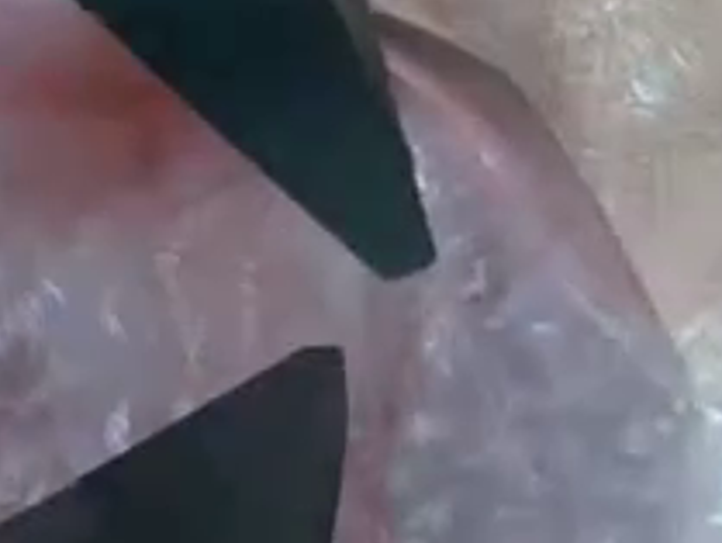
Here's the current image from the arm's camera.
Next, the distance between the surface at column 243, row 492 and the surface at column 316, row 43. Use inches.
About 1.3 inches, straight-line.
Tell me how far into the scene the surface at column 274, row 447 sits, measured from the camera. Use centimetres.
The camera is 8.6 centimetres from the surface at column 274, row 447.
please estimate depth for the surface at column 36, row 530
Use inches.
About 2.8 inches.
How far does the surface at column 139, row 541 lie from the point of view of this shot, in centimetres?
About 7.0 centimetres from the camera.
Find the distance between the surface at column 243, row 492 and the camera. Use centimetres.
Around 8.0 centimetres.
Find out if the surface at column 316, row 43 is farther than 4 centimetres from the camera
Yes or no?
Yes.
